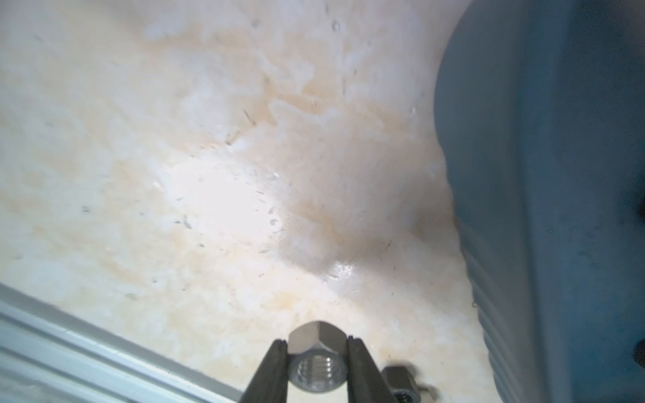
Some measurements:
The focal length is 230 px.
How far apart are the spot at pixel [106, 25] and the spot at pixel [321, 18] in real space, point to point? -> Just about 8.8 cm.
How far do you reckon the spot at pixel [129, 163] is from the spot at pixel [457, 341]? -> My estimate is 20.8 cm.
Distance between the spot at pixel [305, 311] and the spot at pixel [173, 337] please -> Estimated: 9.1 cm.
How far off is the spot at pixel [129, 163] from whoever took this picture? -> The depth is 11.1 cm.
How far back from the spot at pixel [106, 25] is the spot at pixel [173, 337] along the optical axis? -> I'd say 5.6 cm.
